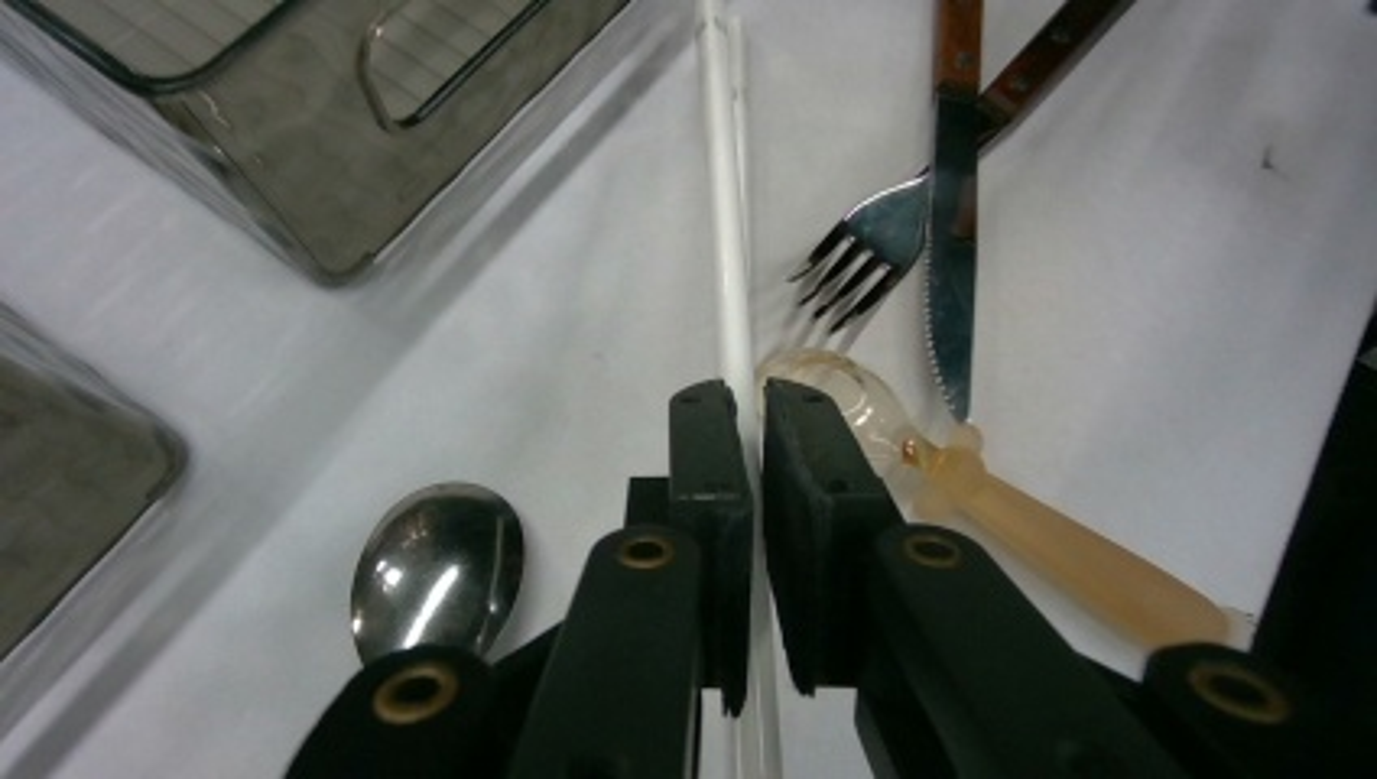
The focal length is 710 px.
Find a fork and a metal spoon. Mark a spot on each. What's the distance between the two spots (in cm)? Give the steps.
Fork: pixel (868, 251), depth: about 20.3 cm
Metal spoon: pixel (436, 576), depth: about 16.0 cm
Difference across the image: about 13.7 cm
Depth difference = 20.3 - 16.0 = 4.3 cm
Total distance = sqrt(difference across the image^2 + depth difference^2) = sqrt(13.7^2 + 4.3^2) = 14.4 cm
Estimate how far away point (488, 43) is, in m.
0.176
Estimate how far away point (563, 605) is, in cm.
16.8
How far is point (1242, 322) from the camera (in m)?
0.208
